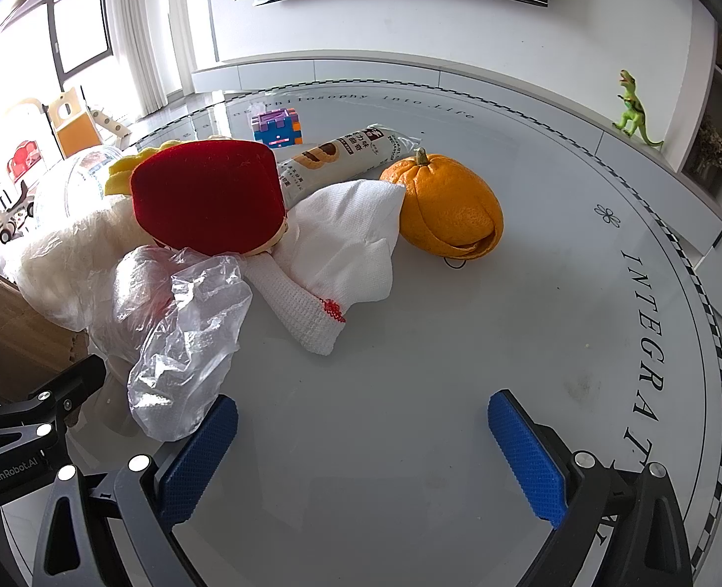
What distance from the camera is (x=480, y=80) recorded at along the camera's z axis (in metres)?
0.821

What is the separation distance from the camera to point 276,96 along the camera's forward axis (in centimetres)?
39.6

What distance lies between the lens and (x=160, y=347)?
3.18 inches

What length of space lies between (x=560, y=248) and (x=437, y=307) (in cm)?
10.3

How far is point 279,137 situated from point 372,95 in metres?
0.237

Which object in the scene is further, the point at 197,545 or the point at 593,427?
the point at 593,427

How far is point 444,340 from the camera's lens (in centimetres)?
12.7

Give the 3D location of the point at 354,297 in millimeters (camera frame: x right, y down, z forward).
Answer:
(-2, 2, 114)

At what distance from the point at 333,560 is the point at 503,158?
308 mm

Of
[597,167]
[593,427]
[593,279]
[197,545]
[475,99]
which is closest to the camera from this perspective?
[197,545]

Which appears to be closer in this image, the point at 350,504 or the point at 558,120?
the point at 350,504

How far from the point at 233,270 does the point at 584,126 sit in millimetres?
1114

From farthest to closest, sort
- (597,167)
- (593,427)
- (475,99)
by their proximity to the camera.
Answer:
(475,99) > (597,167) > (593,427)

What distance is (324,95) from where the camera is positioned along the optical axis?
1.236 ft

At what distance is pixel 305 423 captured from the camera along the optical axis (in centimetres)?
10.6

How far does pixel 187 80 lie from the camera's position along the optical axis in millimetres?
2346

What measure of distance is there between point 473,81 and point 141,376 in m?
1.189

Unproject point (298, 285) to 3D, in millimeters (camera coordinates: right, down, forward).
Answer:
(-25, -3, 122)

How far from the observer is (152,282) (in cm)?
9.8

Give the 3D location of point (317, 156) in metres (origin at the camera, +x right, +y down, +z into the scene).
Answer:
(-0.029, -0.090, 0.184)

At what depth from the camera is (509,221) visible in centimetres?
17.9

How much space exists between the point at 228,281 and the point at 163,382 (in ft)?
0.129

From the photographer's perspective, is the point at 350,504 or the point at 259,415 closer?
the point at 350,504
